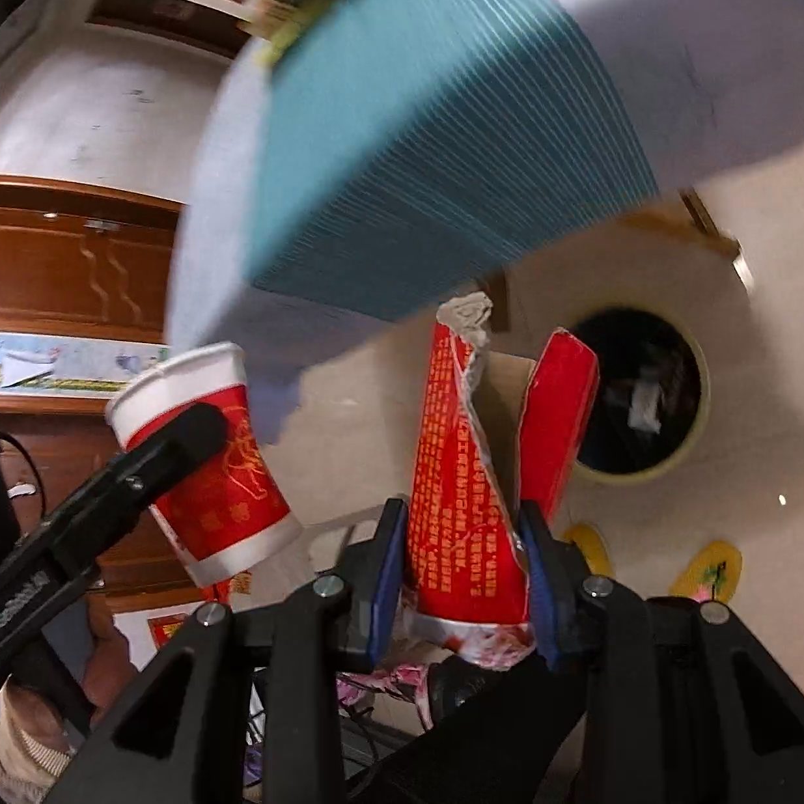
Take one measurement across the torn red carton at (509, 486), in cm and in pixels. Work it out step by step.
Actual size ~ 4.2 cm
Edges: (416, 464), (560, 498)
Size in the image = sqrt((560 - 416)**2 + (498 - 464)**2) = 148 px
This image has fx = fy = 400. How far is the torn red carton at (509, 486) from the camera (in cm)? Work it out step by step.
Distance from the camera = focal length * actual size / size in the image = 400 * 4.2 / 148 = 11.4 cm
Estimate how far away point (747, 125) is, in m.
0.12
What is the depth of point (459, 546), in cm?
9.4
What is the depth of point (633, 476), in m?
0.46
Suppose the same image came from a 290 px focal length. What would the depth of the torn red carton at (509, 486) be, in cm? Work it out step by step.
Distance from the camera = focal length * actual size / size in the image = 290 * 4.2 / 148 = 8.2 cm
